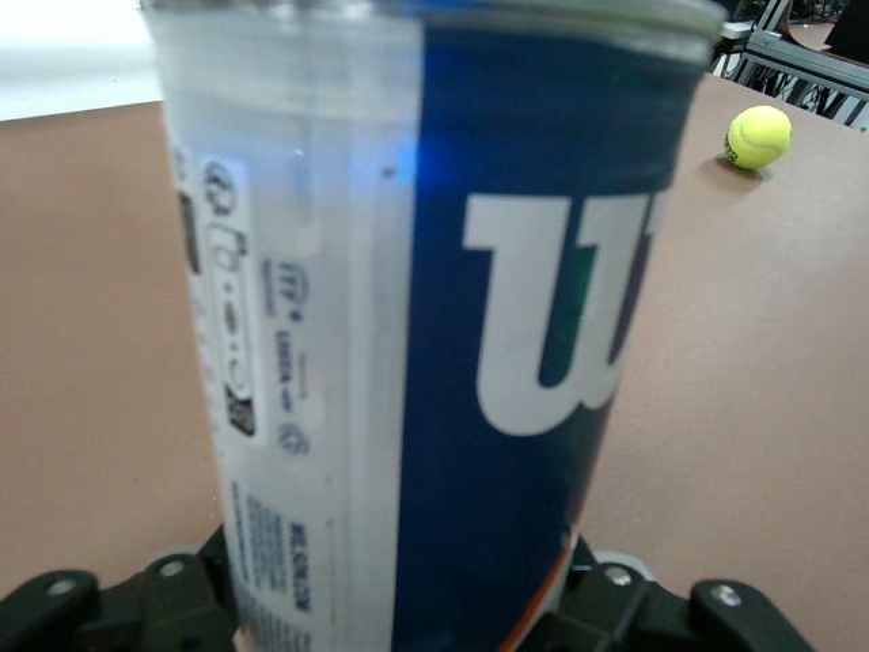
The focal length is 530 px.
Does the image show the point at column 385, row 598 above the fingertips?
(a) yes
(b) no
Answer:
(b)
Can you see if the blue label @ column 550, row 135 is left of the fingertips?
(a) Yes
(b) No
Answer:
(b)
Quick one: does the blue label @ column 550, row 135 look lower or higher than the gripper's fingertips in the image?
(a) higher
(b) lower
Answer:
(a)
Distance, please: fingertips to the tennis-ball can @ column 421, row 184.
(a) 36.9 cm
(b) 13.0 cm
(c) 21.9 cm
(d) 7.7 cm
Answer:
(b)
